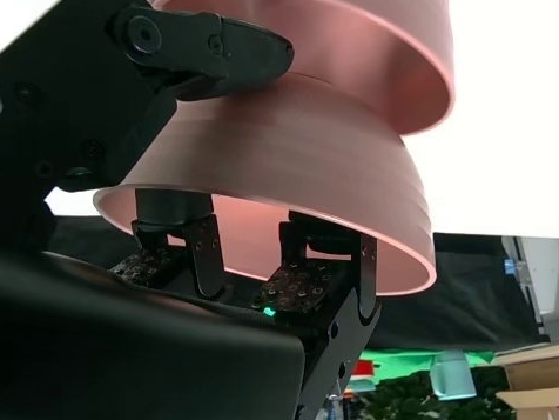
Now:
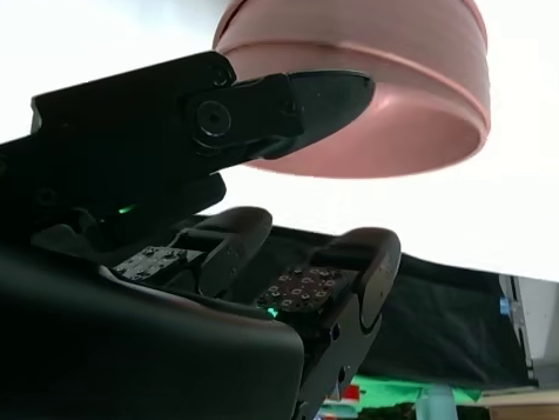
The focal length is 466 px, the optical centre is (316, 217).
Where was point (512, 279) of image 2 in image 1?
[515, 239]
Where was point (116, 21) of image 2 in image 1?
hidden
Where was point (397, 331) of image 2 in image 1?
[404, 302]
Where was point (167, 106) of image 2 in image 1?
moved
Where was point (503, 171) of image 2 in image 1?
[491, 132]
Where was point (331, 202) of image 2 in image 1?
hidden
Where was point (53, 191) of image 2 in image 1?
on the gripper
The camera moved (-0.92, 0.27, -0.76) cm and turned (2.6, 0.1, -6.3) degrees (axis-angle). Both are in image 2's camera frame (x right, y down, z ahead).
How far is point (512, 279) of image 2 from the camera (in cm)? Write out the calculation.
Match in image 1: (515, 239)
Lens distortion: small
With the camera's turn undone = (515, 239) rotated by (-2.6, -0.1, 6.3) degrees = (510, 282)
Parallax in y = 282 - 279 = 3 px, too small to triangulate
Estimated depth ≈ 110.6 cm
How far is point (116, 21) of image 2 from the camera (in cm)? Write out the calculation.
Match in image 1: hidden, so can't triangulate
Estimated depth ≈ 26.7 cm
